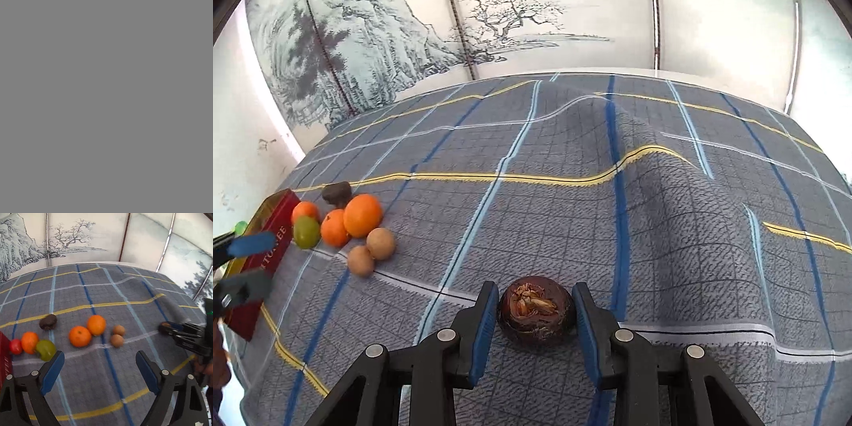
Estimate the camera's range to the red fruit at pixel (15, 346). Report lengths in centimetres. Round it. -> 12 cm
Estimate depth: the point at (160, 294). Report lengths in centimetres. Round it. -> 29 cm
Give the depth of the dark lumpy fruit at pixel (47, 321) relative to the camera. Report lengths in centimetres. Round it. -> 17 cm
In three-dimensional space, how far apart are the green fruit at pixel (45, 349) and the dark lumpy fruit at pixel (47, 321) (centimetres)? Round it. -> 6 cm
